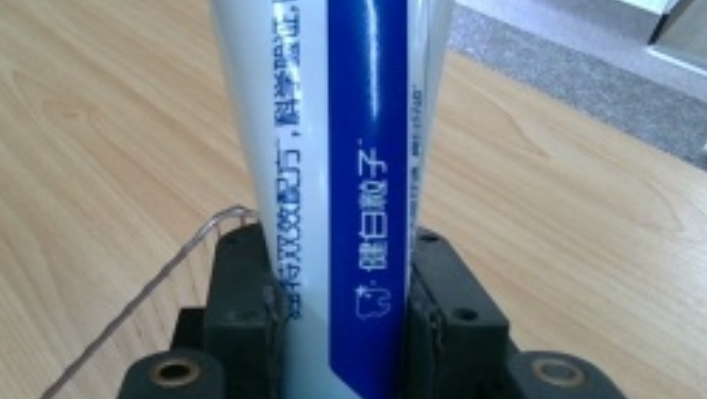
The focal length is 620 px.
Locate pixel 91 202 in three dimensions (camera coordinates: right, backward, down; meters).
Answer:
(-0.132, -0.296, 0.001)

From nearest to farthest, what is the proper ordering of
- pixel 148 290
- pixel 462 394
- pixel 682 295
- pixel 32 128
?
pixel 462 394 → pixel 148 290 → pixel 682 295 → pixel 32 128

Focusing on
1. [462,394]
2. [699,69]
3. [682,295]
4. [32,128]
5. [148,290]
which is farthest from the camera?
[699,69]

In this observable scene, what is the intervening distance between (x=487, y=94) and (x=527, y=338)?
0.529ft

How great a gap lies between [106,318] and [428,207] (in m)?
0.161

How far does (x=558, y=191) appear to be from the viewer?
32.4 centimetres

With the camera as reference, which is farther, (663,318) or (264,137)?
(663,318)

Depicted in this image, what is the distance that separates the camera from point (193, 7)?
1.375ft

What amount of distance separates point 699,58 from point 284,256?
5.327 feet

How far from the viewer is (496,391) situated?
7.5 cm

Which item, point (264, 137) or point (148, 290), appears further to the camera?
point (148, 290)

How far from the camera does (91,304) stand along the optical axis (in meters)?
0.256

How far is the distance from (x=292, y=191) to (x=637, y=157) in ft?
1.008

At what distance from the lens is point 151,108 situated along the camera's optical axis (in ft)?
1.136

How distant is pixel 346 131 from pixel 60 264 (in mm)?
237

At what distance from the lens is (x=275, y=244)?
0.082 m

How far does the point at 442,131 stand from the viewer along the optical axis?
34.9 centimetres

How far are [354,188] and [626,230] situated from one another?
0.862 feet

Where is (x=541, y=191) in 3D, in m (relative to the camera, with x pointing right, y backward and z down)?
(0.093, -0.323, -0.004)

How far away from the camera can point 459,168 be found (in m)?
0.330

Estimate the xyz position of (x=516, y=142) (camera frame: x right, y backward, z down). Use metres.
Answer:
(0.086, -0.346, -0.030)

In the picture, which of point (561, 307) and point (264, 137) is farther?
point (561, 307)

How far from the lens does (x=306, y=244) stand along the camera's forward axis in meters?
0.080
